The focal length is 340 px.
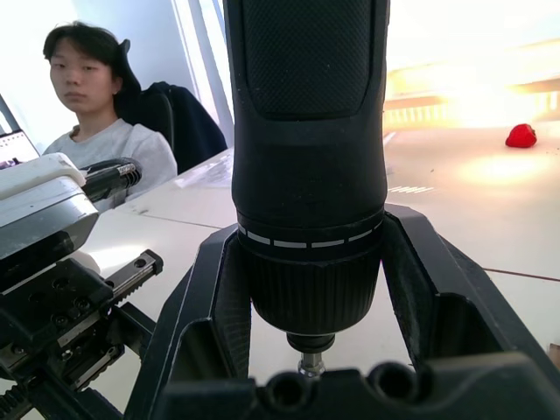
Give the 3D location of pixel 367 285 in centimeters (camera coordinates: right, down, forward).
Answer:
(2.2, 1.9, 8.8)

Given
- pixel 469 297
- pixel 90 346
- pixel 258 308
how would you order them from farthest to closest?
pixel 90 346
pixel 258 308
pixel 469 297

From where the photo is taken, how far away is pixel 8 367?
0.385 ft

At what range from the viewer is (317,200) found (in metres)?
0.071

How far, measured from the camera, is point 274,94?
0.066 m

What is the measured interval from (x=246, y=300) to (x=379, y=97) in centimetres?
5.6

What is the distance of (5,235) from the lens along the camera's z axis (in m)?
0.093

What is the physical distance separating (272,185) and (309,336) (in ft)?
0.147

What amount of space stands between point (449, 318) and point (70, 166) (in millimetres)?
116

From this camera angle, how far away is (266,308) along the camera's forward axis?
0.293 ft

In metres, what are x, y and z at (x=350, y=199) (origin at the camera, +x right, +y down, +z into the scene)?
(0.014, -0.002, 0.072)

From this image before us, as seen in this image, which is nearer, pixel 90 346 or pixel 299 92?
pixel 299 92

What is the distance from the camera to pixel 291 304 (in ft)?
0.275

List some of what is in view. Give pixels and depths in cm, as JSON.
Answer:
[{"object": "electric screwdriver", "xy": [305, 157], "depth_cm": 6.8}]

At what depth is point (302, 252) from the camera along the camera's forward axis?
2.96 inches

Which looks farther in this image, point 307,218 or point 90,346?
point 90,346

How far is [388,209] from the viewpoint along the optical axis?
0.090 meters

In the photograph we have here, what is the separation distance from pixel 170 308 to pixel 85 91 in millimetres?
1074
